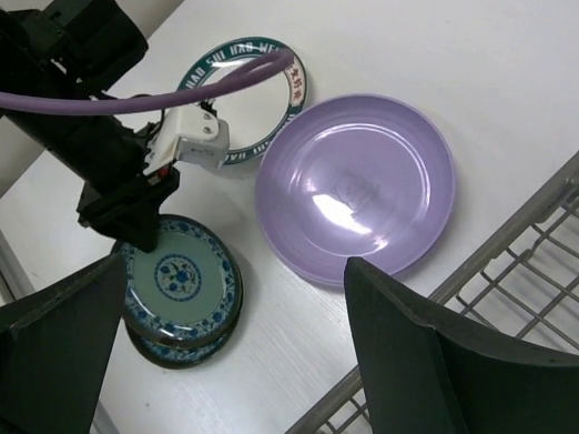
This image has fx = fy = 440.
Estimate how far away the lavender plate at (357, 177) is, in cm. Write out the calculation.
Real span ≈ 19.8 cm
Edge pixels: (257, 209), (453, 166)
Span in pixels = √((453 − 257)² + (209 − 166)²) = 201 px
Distance from the camera = focal length × real span / span in pixels = 440 × 19.8 / 201 = 43.3 cm
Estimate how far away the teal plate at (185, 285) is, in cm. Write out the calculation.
Real span ≈ 13.5 cm
Edge pixels: (170, 215), (189, 347)
Span in pixels = √((189 − 170)² + (347 − 215)²) = 133 px
Distance from the camera = focal length × real span / span in pixels = 440 × 13.5 / 133 = 44.7 cm
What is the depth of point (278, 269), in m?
0.466
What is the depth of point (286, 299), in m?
0.453
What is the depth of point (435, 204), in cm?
40.9
